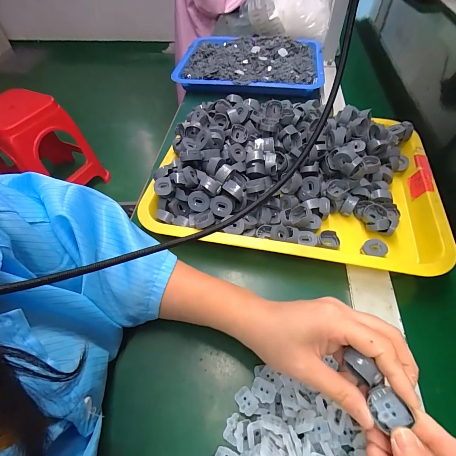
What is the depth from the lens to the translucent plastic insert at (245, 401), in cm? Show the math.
Opposite edges: (238, 391), (255, 413)
Actual size across the view ≈ 2.5 cm
Size in pixels = √((255 − 238)² + (413 − 391)²) = 28 px
Focal length ≈ 270 px
Distance from the camera = focal length × actual size ÷ size in pixels = 270 × 2.5 ÷ 28 = 24.1 cm
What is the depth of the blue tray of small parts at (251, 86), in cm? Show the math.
Opposite edges: (175, 65), (324, 72)
Actual size across the view ≈ 34.6 cm
Size in pixels = √((324 − 175)² + (72 − 65)²) = 149 px
Distance from the camera = focal length × actual size ÷ size in pixels = 270 × 34.6 ÷ 149 = 62.7 cm
